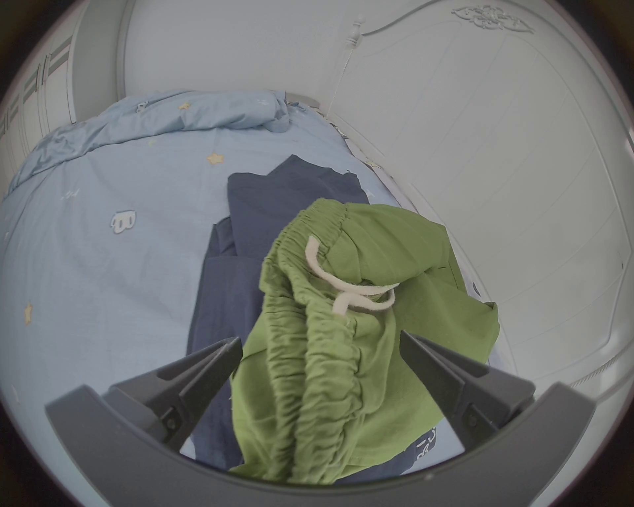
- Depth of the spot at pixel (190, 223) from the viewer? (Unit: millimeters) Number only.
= 187
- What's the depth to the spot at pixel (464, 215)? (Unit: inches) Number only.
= 10.4
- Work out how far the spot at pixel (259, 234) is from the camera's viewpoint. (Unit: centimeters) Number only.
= 19.0
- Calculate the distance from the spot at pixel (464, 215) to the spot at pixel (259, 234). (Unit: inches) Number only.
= 14.5
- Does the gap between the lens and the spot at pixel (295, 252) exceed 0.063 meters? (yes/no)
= yes
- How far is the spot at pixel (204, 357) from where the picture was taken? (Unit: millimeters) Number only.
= 60
